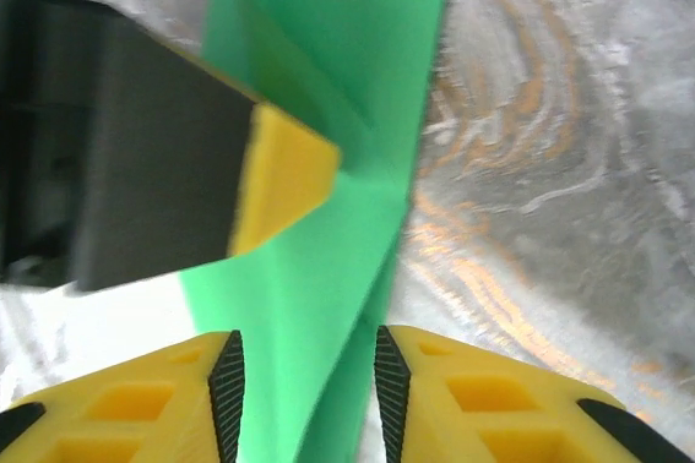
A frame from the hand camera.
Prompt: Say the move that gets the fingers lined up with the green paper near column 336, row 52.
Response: right by 9 millimetres, up by 42 millimetres

